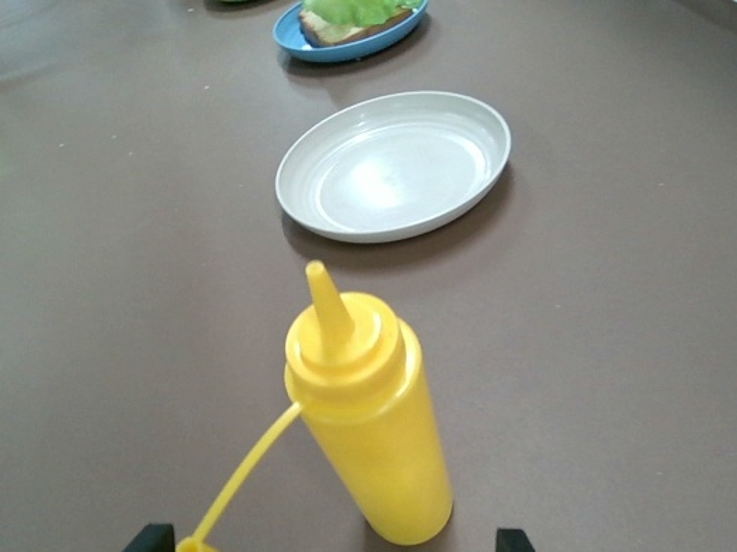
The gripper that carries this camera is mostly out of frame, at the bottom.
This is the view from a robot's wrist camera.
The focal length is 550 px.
What is the depth gap between the gripper fingertips and the bottle, along the approach direction only? Reply in plain English.

0.3in from the fingertips.

Compute the x-y correction (tool frame, no approach) needed to point the gripper at the bottle. Reply in plain English.

0.2in right and 1.9in up, then it's aligned.

